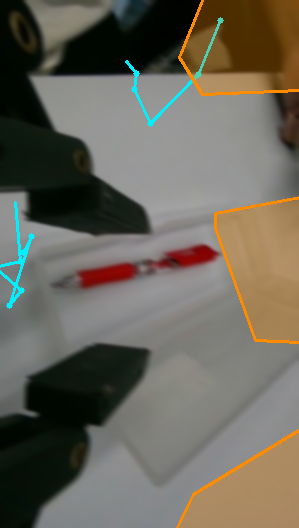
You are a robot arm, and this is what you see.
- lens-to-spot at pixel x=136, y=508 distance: 177 mm
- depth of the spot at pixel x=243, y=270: 264 mm
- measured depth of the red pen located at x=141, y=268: 194 mm
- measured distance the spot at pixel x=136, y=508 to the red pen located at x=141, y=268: 159 mm
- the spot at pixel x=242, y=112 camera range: 316 mm
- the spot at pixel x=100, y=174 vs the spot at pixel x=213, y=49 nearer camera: the spot at pixel x=100, y=174
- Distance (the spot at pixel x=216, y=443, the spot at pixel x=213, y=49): 1971 mm
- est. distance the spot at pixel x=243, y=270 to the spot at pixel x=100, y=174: 161 mm
